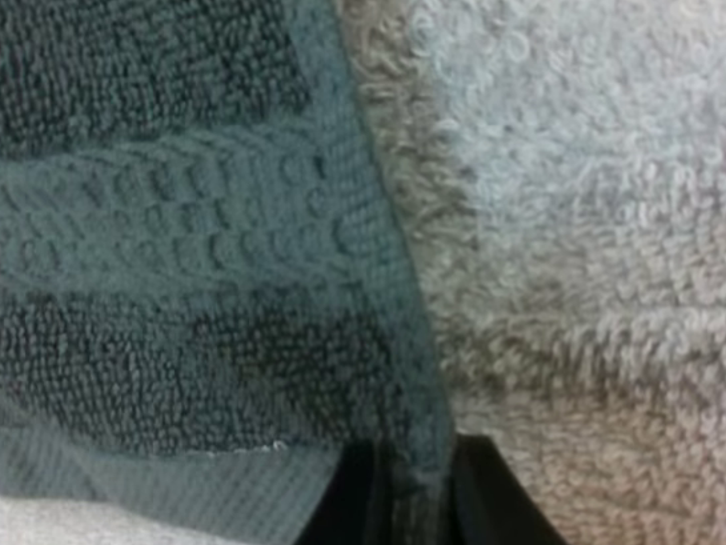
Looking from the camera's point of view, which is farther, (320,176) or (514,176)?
(320,176)

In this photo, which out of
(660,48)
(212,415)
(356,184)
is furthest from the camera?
(212,415)

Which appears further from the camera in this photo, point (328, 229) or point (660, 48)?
point (328, 229)

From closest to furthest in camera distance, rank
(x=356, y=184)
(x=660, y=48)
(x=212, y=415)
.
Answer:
(x=660, y=48) < (x=356, y=184) < (x=212, y=415)

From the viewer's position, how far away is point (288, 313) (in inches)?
5.45

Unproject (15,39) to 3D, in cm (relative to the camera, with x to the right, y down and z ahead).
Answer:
(-6.2, -4.2, 14.8)

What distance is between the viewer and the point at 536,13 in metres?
0.099

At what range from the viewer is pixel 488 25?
0.336 feet

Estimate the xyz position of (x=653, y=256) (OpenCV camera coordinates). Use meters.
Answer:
(0.037, -0.002, 0.103)

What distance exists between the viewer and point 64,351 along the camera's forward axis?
6.60 inches

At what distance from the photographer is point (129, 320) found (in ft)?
0.503

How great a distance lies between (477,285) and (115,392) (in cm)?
8.6

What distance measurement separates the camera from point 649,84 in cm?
9.7

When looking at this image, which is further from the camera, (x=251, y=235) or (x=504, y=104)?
(x=251, y=235)

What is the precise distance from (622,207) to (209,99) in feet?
0.230

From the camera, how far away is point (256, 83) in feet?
0.436

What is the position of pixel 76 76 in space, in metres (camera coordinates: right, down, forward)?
(-0.050, -0.034, 0.145)

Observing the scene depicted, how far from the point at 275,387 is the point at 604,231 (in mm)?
68

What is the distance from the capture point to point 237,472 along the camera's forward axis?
16.0 centimetres

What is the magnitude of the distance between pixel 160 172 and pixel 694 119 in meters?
0.086

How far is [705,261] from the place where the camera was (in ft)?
0.331

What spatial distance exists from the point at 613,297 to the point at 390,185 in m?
0.040

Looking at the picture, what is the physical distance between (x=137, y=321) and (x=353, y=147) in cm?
5.5
